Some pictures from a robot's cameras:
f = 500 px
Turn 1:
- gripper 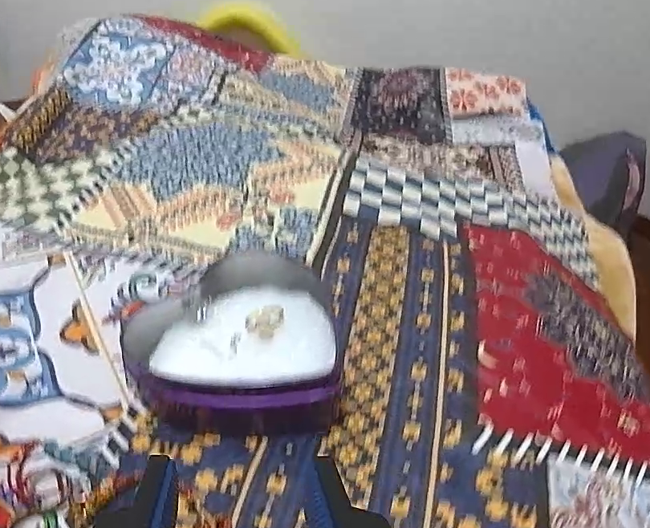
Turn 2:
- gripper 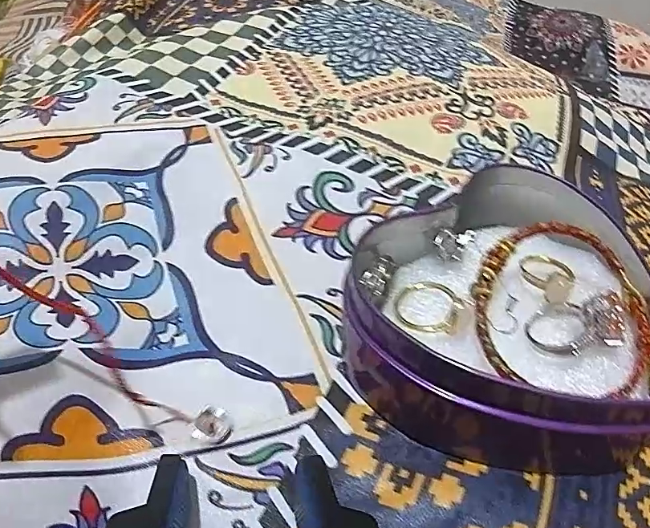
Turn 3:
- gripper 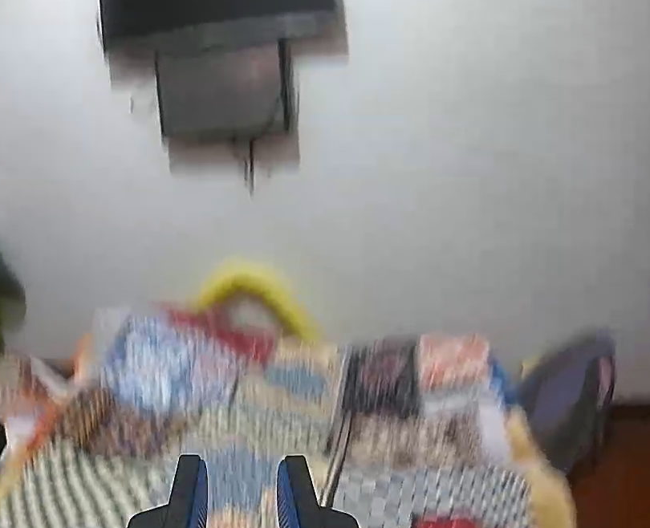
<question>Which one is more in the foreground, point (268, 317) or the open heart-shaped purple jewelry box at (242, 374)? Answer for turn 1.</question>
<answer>open heart-shaped purple jewelry box at (242, 374)</answer>
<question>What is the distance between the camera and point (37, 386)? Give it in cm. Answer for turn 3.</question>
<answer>101.4</answer>
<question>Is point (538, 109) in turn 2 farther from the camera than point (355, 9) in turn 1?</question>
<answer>nope</answer>
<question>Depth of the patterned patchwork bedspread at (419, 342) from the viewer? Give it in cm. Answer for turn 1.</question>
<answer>24.9</answer>
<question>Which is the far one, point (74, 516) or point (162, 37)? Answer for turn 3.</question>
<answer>point (162, 37)</answer>
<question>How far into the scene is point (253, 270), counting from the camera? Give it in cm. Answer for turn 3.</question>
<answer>162.4</answer>
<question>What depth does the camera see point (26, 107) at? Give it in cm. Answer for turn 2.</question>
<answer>19.5</answer>
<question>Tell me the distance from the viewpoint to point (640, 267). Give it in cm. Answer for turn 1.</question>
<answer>146.0</answer>
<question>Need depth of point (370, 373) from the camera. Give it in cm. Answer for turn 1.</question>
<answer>23.2</answer>
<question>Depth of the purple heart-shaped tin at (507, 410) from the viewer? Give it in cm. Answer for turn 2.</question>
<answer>10.8</answer>
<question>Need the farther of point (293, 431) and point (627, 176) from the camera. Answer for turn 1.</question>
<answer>point (627, 176)</answer>
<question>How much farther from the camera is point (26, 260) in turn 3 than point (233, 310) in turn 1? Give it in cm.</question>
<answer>142.8</answer>
